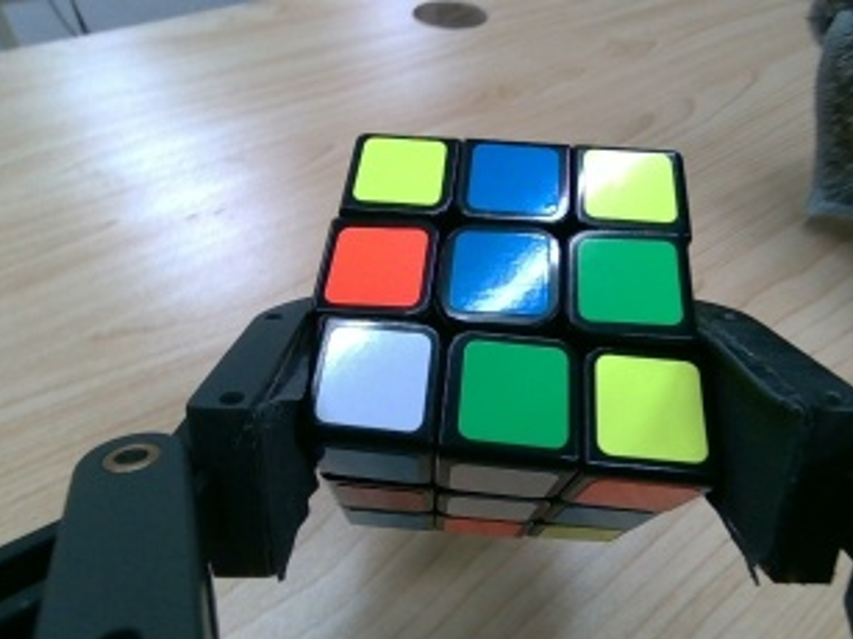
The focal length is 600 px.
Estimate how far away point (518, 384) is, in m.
0.084
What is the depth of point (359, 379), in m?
0.086
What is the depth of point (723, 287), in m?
0.220
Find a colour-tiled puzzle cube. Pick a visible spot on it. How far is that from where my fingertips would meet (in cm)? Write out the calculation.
Where the fingertips would meet: pixel (490, 367), depth ~ 11.2 cm
Colour-tiled puzzle cube: pixel (512, 407), depth ~ 8.2 cm
Forward = object depth - fingertip depth = 8.2 - 11.2 = -3.0 cm
Right of the fingertips ~ 0.0 cm
Down from the fingertips ~ 0.4 cm
Straight-line distance = sqrt(forward**2 + right**2 + down**2) = sqrt((-3.0)**2 + 0.0**2 + 0.4**2) = 3.0 cm
